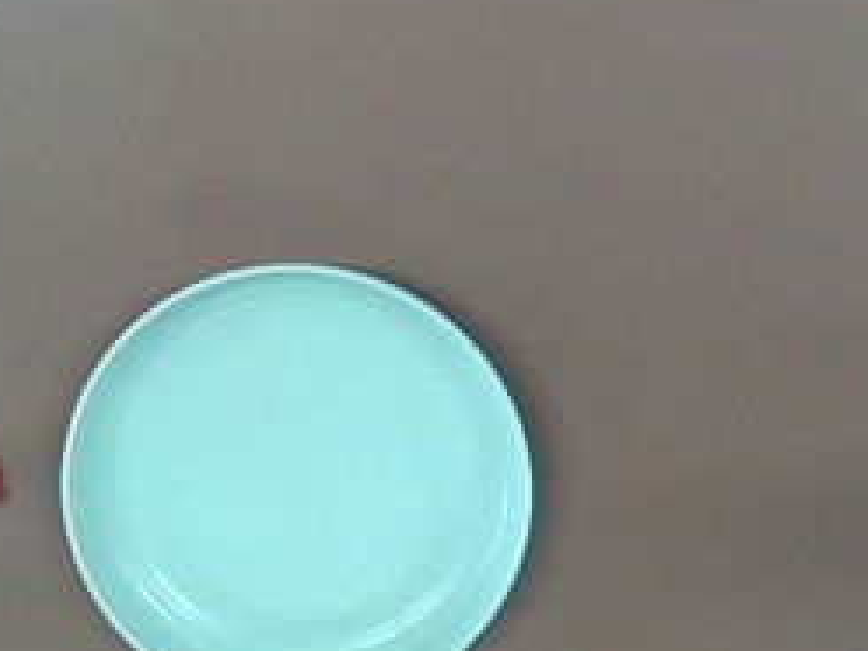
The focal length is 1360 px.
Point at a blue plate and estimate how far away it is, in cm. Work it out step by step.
Position in the image: (292, 456)
Edge pixels: (64, 490), (530, 490)
Size in pixels = 530 - 64 = 466 px
Physical size: about 19.7 cm
Depth = focal length * physical size / size in pixels = 1360 * 19.7 / 466 = 57.5 cm
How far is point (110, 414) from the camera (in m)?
0.574
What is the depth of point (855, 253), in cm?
57.4
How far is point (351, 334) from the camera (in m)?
0.576
